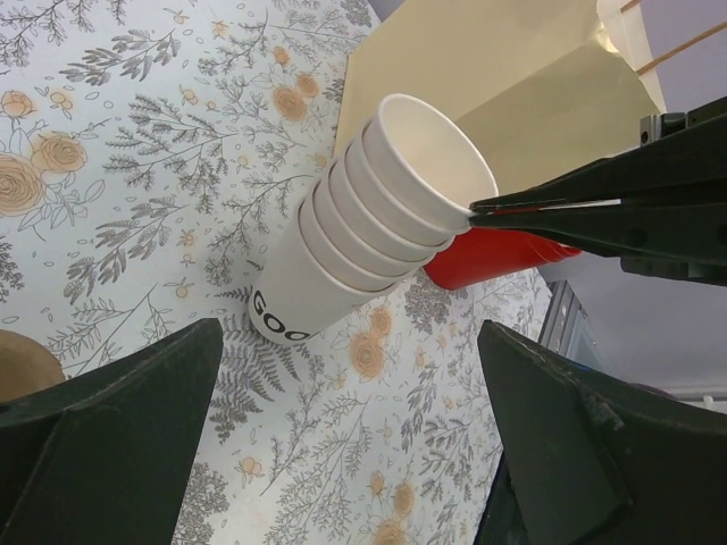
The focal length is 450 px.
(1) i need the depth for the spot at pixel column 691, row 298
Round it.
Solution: 69 centimeters.
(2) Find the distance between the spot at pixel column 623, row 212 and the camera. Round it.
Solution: 18 centimeters.
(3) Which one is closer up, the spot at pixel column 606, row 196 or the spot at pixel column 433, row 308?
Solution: The spot at pixel column 606, row 196.
